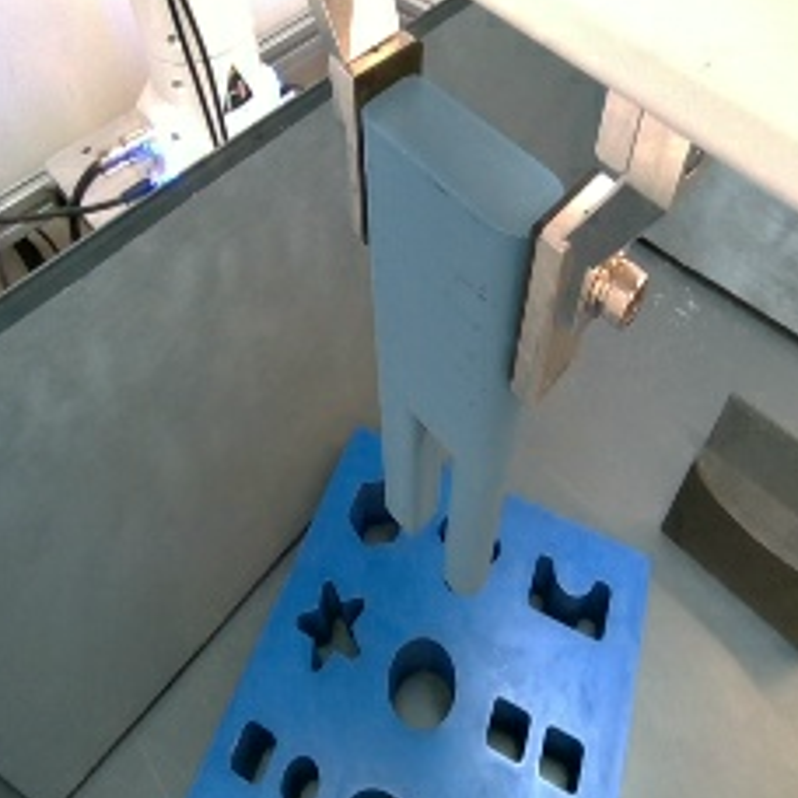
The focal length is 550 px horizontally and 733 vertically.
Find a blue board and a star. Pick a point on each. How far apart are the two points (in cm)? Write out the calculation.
Blue board: pixel (537, 666), depth ≈ 34.5 cm
Star: pixel (330, 628), depth ≈ 39.8 cm
Difference across the image ≈ 13.9 cm
Depth difference = 39.8 - 34.5 = 5.3 cm
Distance = sqrt(difference across the image^2 + depth difference^2) = sqrt(13.9^2 + 5.3^2) = 14.9 cm
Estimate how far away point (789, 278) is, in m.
0.528
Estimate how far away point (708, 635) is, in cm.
40.0
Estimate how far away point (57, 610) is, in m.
0.353
